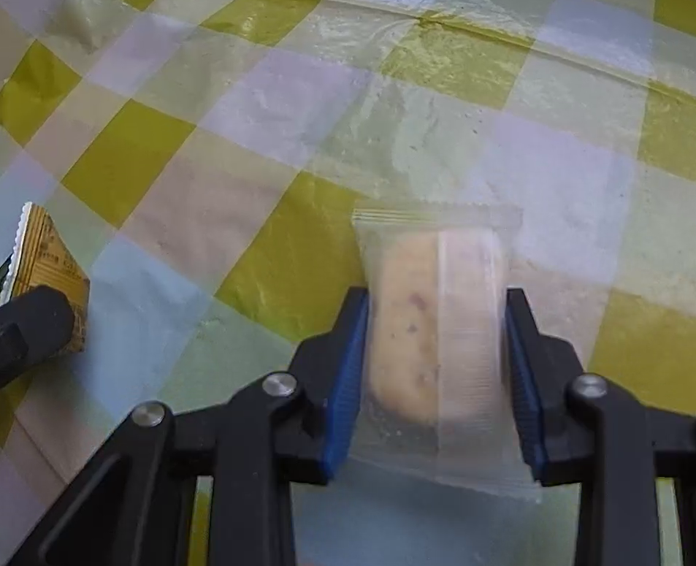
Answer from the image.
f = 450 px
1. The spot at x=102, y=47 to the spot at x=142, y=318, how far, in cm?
18.0 centimetres
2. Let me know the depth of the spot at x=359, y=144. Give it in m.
0.159 metres
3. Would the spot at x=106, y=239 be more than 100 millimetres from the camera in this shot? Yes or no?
Yes
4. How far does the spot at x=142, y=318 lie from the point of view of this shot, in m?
0.146 metres
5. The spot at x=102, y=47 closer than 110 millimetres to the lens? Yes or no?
No
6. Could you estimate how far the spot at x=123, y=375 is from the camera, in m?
0.139 metres
